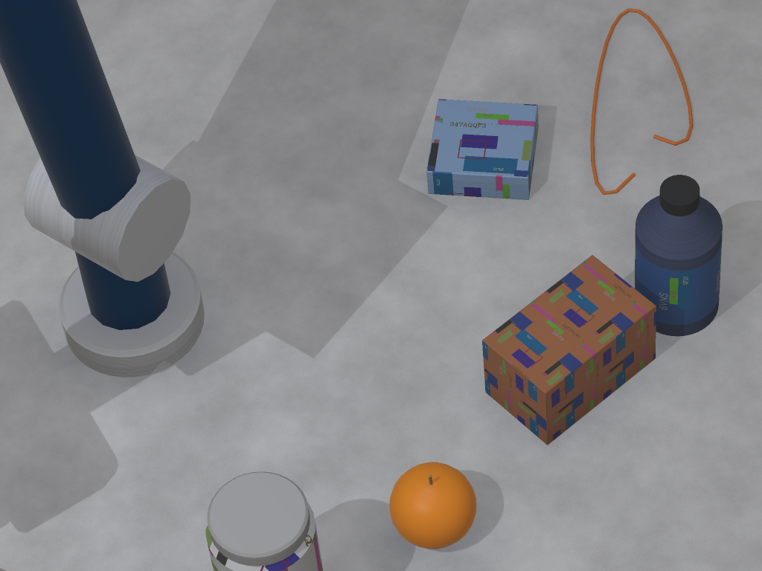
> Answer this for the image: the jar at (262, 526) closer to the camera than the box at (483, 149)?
Yes.
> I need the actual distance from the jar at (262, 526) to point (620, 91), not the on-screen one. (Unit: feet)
That's roughly 2.0 feet.
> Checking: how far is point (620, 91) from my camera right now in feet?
Somewhere near 7.7 feet.
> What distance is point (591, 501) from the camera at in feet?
6.9 feet, roughly.
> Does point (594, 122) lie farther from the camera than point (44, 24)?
Yes.
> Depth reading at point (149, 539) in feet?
Around 6.9 feet.
